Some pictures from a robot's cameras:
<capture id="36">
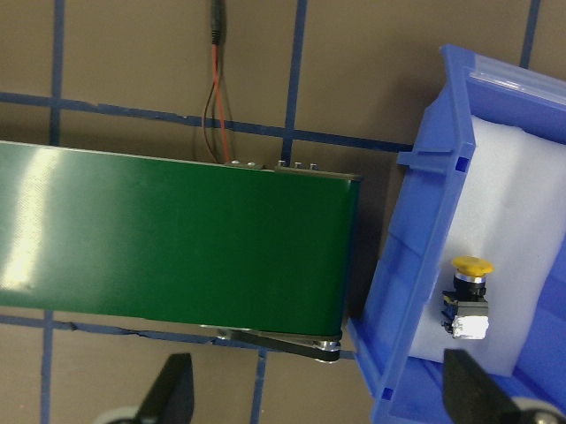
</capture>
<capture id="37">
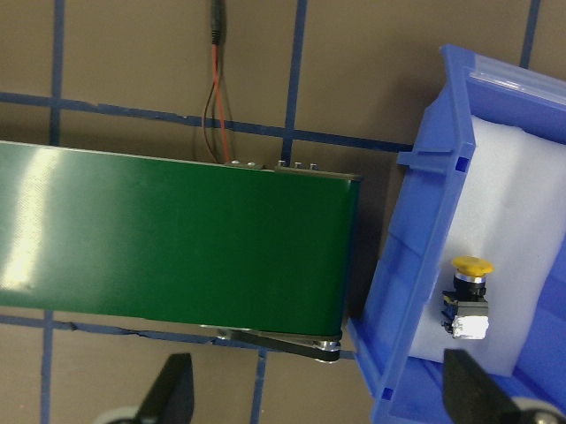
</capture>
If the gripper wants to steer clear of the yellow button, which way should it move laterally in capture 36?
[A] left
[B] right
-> A
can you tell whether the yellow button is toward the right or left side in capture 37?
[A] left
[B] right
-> B
